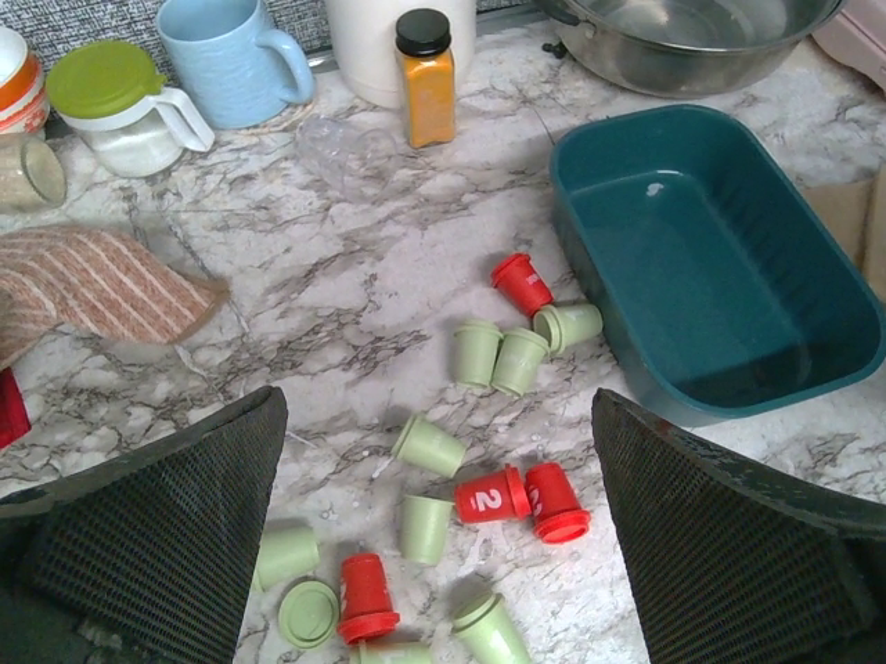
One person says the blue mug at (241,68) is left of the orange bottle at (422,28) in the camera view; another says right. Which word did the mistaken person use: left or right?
Right.
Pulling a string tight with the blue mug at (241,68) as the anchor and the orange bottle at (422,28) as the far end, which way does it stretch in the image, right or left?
Right.
